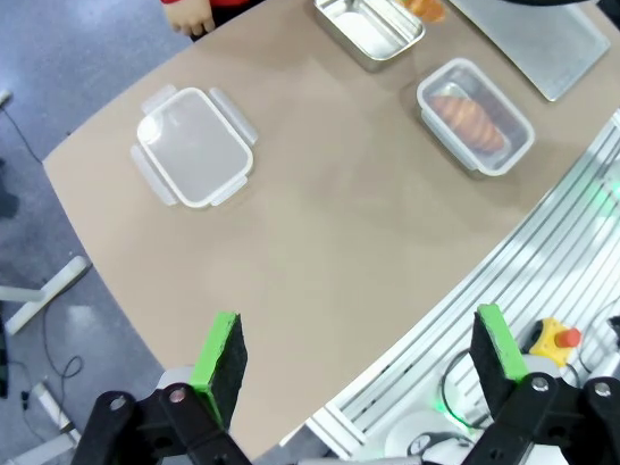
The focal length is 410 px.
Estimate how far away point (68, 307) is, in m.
1.240
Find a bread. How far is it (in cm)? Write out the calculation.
Pixel: (468, 119)
Edges: (446, 96), (497, 151)
Size in the image = √((497 - 446)² + (151 - 96)²) = 75 px
Real size ≈ 12.8 cm
Depth = focal length · real size / size in the image = 410 · 12.8 / 75 = 70.0 cm
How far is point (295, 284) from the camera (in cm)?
57.7
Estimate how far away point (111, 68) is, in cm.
150.5
